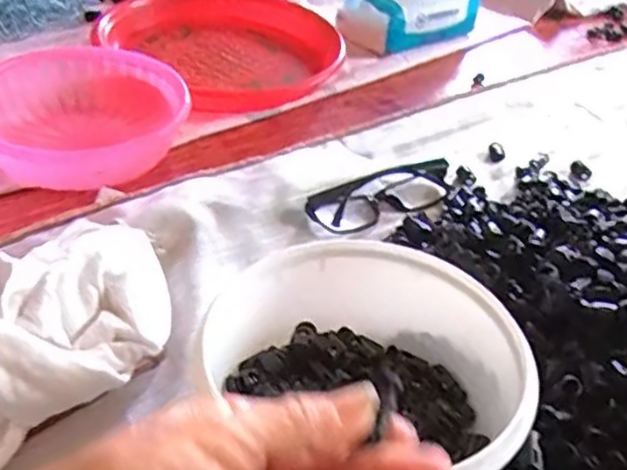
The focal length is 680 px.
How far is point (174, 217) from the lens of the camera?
0.502m

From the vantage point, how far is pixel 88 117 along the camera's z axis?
0.652 meters

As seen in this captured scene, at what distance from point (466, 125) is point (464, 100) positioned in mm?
59

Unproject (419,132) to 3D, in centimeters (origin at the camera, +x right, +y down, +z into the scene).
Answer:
(10.4, -10.0, 65.9)

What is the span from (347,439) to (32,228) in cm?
36.5

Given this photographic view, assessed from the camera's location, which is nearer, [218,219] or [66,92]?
[218,219]

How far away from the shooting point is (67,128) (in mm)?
646

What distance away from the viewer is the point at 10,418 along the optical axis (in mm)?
342

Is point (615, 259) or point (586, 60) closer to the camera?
point (615, 259)

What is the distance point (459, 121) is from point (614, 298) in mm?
339

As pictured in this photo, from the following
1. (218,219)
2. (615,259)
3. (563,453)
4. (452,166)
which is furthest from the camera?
(452,166)

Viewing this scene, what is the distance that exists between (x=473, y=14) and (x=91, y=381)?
679 mm

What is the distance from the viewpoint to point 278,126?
0.668 meters

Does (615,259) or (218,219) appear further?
(218,219)

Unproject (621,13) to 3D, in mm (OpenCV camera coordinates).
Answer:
(454, -327, 981)

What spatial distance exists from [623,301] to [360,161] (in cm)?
27.9

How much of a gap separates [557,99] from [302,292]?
467 mm

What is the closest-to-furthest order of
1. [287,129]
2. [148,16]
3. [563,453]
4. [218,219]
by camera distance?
[563,453], [218,219], [287,129], [148,16]

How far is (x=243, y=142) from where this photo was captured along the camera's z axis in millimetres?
639

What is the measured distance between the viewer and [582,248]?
42.3 centimetres

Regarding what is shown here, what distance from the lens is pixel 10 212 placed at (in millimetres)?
525

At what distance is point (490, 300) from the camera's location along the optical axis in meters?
0.358

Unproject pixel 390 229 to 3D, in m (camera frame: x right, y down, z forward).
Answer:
(0.061, -0.005, 0.534)
